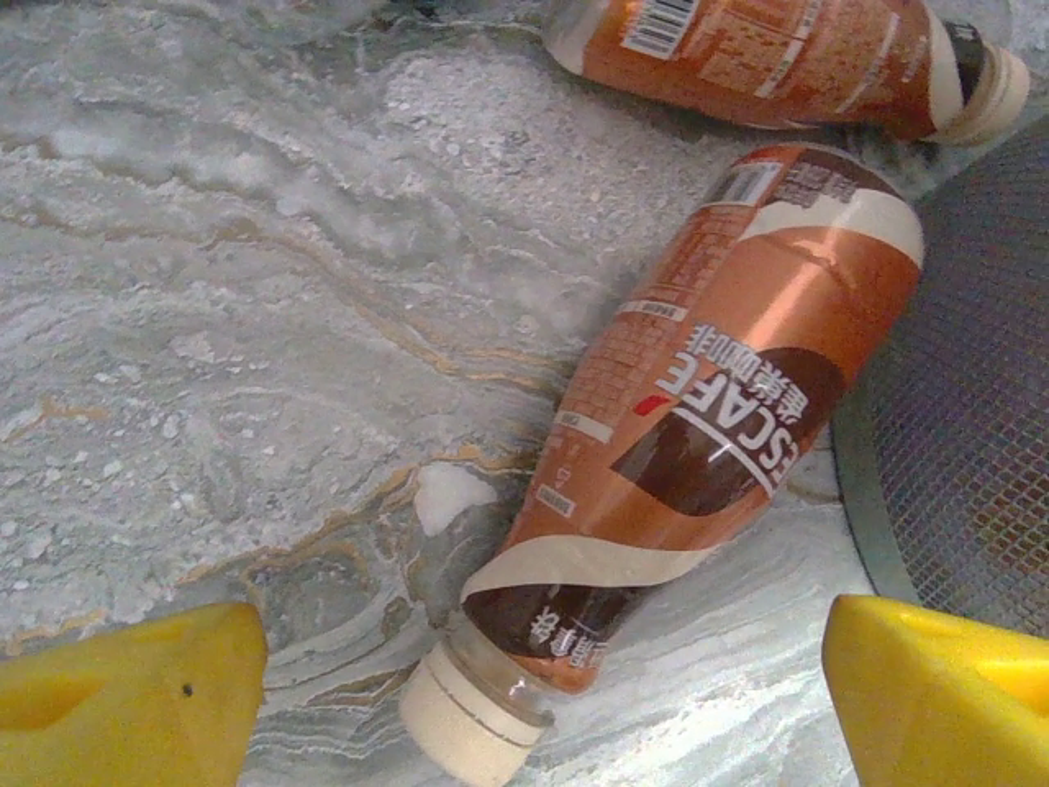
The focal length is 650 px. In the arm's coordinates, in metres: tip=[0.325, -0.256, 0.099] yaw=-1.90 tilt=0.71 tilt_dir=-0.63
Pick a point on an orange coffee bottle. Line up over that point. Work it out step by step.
Orange coffee bottle: pixel (705, 410)
Going straight down, the gripper lands at: (484, 605)
Error right in the image ~ 0.041 m
Error up in the image ~ 0.040 m
Image right, in the arm's axes = (cos(yaw), sin(yaw)) = (cos(-1.90), sin(-1.90)) = (-0.323, -0.946)
Image up, in the arm's axes = (-sin(yaw), cos(yaw)) = (0.946, -0.323)
Move = error right * image right + error up * image up = 0.041 * (-0.323, -0.946) + 0.040 * (0.946, -0.323) = (0.025, -0.052) m
Goal = tip + move = (0.325, -0.256) + (0.025, -0.052) = (0.350, -0.308) m
Length of the move = sqrt(0.025**2 + (-0.052)**2) = 0.058 m
Lined up before the move (within 0.02 m)? 0.058 >= 0.02, so no
